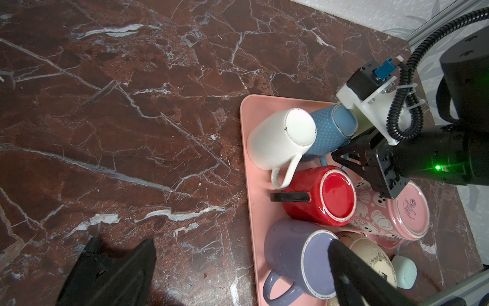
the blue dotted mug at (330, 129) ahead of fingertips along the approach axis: 0.19 metres
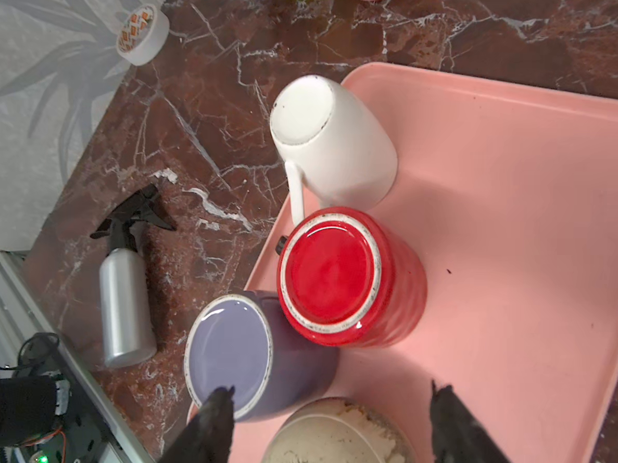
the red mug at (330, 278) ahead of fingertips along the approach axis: 0.12 metres
